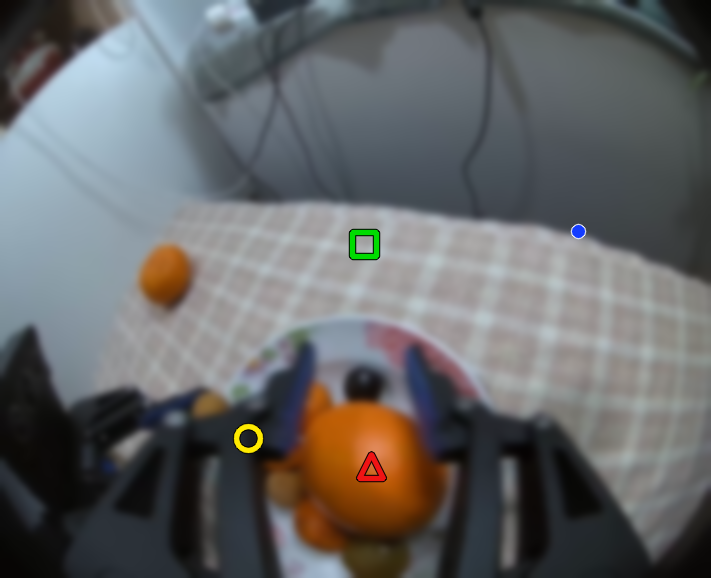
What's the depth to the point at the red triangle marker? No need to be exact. 3 in
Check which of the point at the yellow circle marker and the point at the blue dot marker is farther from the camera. the point at the blue dot marker
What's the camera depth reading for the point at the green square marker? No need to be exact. 9 in
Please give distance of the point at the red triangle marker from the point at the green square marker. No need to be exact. 7 in
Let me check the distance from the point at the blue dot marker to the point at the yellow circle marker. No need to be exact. 18 in
